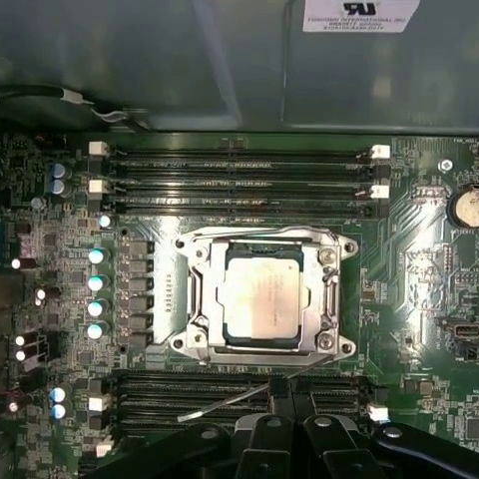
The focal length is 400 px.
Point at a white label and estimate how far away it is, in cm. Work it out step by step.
Pixel: (325, 15)
Edges: (304, 16), (411, 16)
Size in pixels = 411 - 304 = 107 px
Physical size ≈ 3.0 cm
Distance = focal length × physical size / size in pixels = 400 × 3.0 / 107 = 11.2 cm
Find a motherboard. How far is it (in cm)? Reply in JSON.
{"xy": [193, 266], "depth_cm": 21.8}
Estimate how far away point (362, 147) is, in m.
0.215
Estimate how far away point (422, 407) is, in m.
0.220
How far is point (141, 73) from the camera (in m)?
0.155
